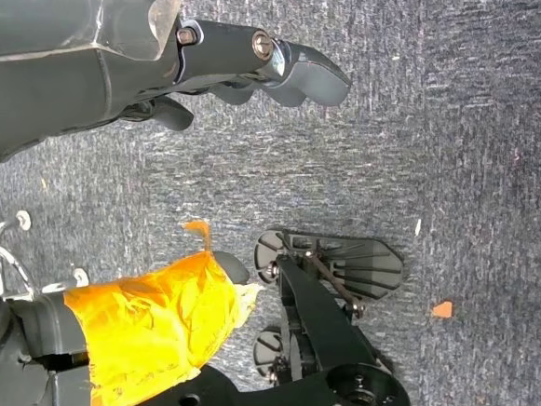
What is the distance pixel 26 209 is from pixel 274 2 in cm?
73.3

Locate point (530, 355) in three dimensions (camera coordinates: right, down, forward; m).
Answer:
(0.376, 0.222, 0.603)

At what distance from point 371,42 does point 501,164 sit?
9.95 inches

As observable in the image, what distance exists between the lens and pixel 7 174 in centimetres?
92.5

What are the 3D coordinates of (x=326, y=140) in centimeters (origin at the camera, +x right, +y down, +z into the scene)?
(8.8, -10.0, 65.3)

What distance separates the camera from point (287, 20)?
64.6 centimetres

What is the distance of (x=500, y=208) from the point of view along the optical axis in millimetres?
586

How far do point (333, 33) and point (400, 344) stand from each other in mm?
504

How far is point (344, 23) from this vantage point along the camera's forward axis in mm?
618

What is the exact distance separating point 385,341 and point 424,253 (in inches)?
6.39

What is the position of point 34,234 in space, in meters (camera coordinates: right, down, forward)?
(-0.566, 0.075, 0.918)

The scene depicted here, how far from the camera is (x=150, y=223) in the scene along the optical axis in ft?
2.619

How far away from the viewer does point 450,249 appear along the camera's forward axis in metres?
0.616

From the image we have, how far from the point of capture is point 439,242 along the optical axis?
619 millimetres

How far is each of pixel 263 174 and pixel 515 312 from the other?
43.1cm

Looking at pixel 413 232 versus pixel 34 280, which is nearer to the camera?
pixel 413 232

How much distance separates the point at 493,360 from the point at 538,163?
0.297m

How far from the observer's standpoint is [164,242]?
2.602 ft

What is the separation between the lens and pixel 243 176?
0.712 meters

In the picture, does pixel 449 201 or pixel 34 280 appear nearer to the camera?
pixel 449 201
